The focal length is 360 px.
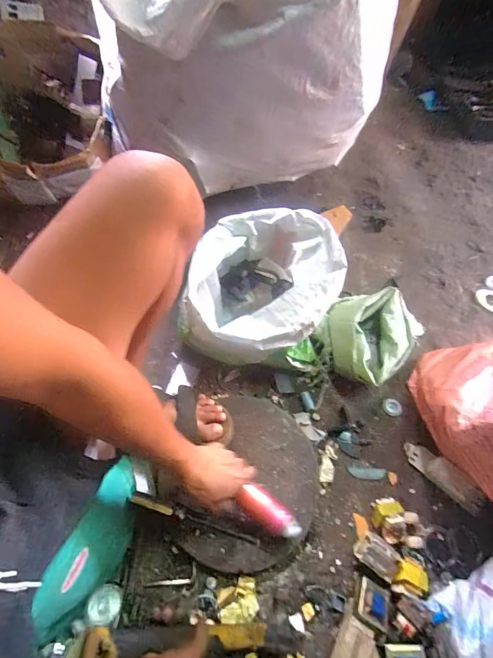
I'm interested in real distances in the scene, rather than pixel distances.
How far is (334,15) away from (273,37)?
4.07 inches

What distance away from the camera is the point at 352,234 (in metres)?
0.908

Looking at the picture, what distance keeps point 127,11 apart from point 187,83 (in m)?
0.136

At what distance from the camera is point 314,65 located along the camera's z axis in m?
0.630

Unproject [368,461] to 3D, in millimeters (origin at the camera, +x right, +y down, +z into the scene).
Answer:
(217, 234, 652)

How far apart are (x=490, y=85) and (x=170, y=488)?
4.948ft

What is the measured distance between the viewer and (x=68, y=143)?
81.7 centimetres

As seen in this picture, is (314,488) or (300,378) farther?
(300,378)

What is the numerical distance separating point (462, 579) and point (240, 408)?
0.420 m

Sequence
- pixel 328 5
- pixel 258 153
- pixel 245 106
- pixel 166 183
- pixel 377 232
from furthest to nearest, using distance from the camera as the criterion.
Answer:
pixel 377 232
pixel 258 153
pixel 245 106
pixel 328 5
pixel 166 183

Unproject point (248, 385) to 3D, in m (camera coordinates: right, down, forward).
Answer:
(0.003, 0.108, 0.701)

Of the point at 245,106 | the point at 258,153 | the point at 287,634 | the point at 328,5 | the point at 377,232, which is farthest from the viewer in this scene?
the point at 377,232

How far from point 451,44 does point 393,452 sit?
1.273 metres

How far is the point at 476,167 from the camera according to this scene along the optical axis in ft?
3.458

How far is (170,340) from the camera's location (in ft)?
2.457

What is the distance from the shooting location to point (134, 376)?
34.3 cm

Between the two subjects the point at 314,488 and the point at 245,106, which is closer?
the point at 314,488

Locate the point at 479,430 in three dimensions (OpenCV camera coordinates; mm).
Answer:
(305, 131, 477)

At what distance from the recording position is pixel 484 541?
581mm

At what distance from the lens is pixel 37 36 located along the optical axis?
2.850 ft

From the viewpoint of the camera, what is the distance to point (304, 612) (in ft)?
1.793

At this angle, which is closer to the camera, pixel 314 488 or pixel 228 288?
pixel 314 488

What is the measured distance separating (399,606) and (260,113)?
0.865 metres
